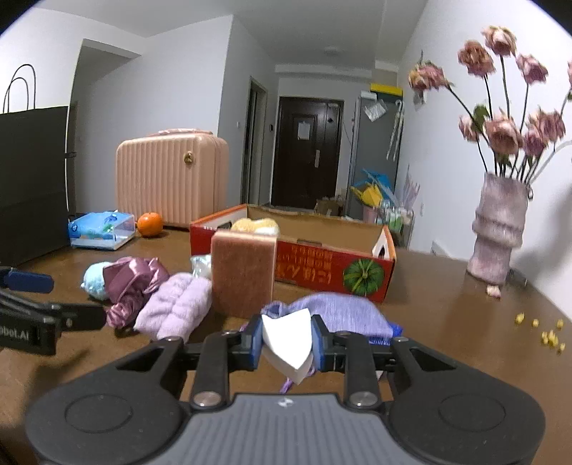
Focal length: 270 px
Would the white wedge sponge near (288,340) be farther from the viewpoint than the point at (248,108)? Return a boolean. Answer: false
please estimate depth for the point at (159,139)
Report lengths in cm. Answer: ~54.9 cm
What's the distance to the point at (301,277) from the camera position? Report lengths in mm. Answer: ~393 mm
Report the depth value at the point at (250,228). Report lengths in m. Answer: ~0.520 m
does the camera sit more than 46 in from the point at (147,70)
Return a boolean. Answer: true
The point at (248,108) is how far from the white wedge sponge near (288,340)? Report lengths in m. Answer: ~4.009 m
